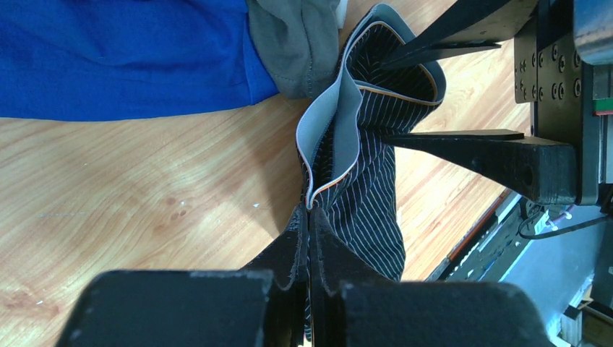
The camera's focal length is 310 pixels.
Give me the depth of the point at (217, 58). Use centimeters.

16.8 cm

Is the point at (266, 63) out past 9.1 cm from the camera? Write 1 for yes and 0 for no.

1

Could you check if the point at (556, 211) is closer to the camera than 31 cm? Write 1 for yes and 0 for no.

0

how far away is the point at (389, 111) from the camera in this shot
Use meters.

0.216 m

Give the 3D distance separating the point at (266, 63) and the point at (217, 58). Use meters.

0.028 m

